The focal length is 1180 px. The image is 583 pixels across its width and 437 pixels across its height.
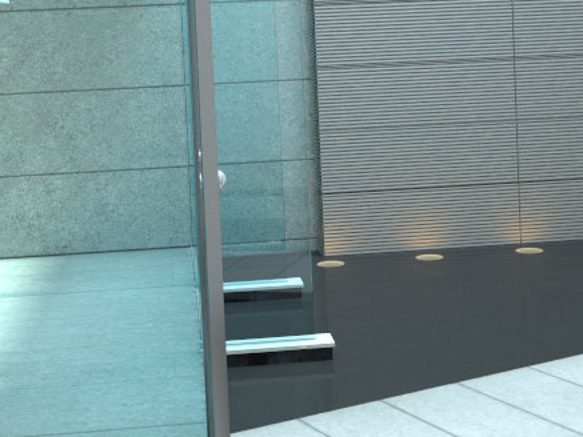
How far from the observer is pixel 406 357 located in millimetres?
4100

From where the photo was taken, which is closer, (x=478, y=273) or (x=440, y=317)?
(x=440, y=317)

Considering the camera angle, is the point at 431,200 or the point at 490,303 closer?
the point at 490,303

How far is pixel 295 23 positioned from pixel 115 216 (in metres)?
2.22

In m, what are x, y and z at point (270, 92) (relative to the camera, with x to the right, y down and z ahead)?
(-0.07, -0.43, 4.00)

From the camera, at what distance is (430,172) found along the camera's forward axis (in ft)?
19.2

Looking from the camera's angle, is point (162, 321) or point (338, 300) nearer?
point (162, 321)

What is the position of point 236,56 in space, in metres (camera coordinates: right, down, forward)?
(-0.19, -0.55, 3.97)

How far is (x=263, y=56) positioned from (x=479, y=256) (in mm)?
2121

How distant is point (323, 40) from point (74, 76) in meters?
1.24

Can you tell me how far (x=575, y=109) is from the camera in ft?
19.3

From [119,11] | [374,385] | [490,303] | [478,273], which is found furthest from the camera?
[119,11]

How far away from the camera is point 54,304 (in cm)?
486

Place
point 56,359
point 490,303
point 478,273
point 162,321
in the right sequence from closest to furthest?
point 56,359
point 162,321
point 490,303
point 478,273

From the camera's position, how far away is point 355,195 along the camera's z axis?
5.84 m

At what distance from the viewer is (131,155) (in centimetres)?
586

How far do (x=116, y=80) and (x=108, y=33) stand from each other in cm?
23

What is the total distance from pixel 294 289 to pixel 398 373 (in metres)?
0.47

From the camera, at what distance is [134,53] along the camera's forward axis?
19.0ft

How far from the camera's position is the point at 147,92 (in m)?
5.82

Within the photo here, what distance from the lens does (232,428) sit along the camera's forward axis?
11.4ft

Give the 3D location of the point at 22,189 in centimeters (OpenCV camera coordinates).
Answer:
(-132, -14, 583)

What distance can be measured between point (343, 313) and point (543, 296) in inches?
32.7
